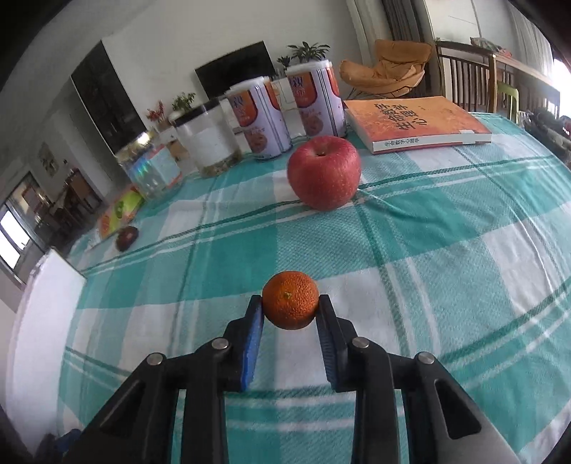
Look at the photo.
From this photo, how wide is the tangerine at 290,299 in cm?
3.1
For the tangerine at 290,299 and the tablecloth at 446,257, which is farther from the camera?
tablecloth
